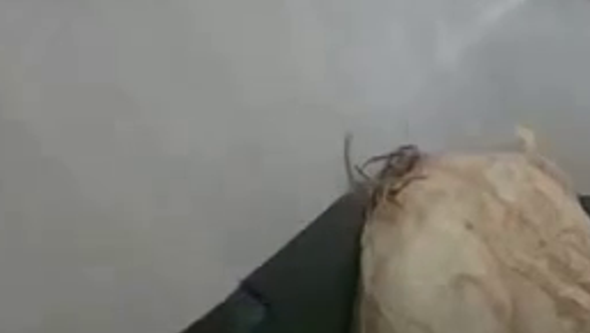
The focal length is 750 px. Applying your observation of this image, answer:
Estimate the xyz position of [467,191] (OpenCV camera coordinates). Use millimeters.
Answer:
(20, 3, 87)

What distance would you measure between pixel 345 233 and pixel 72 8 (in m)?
0.086

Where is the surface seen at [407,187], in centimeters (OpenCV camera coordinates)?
(1.4, 0.2, 9.0)

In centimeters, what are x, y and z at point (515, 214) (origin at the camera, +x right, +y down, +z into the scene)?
(2.6, 0.6, 8.4)

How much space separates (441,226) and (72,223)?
9.1 centimetres

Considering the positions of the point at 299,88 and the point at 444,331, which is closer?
the point at 444,331

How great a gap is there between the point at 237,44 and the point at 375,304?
0.071 m

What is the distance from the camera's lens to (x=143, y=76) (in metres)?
0.147

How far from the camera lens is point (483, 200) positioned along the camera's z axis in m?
0.086

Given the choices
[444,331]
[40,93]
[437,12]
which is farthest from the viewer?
[40,93]

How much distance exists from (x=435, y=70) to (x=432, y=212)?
5.1 centimetres

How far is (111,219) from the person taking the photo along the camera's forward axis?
151 millimetres

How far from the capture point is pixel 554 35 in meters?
0.123

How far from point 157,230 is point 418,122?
54 mm

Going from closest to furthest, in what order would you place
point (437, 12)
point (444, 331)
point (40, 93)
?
1. point (444, 331)
2. point (437, 12)
3. point (40, 93)

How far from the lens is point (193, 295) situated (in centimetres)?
14.7

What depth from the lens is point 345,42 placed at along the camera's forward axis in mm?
135

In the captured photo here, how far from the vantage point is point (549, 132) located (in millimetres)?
125

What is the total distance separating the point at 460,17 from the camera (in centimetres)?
12.8

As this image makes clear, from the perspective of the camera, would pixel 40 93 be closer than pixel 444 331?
No

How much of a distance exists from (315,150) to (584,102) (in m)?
0.049

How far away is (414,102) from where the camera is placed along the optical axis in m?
0.132
